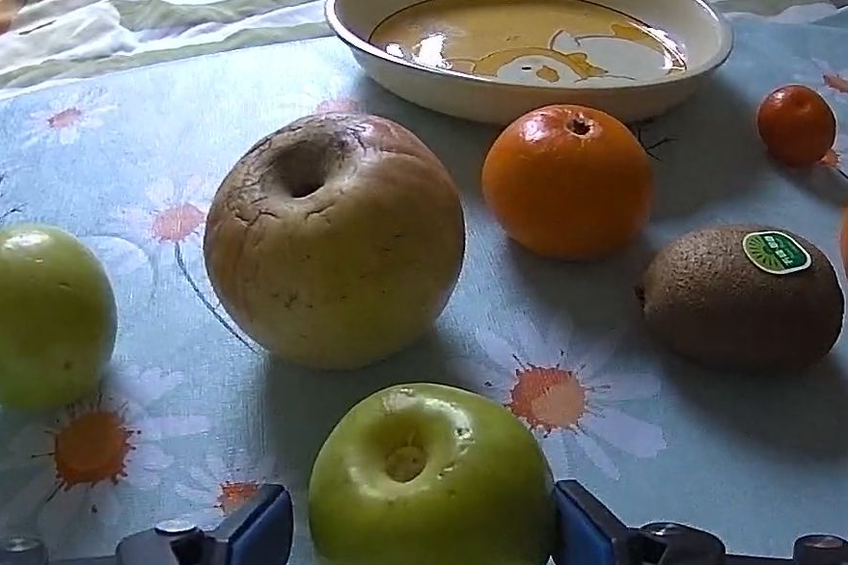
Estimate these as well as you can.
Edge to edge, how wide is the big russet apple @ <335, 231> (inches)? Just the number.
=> 2.6
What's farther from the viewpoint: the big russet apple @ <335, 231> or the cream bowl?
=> cream bowl
